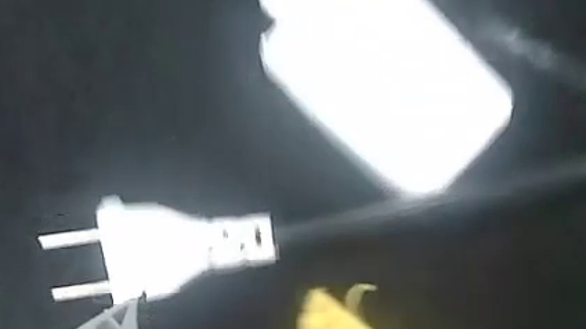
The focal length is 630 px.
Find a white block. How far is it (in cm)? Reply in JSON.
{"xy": [383, 65], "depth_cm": 13.8}
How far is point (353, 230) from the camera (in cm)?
14.8
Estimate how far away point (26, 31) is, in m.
0.130
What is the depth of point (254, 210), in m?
0.145
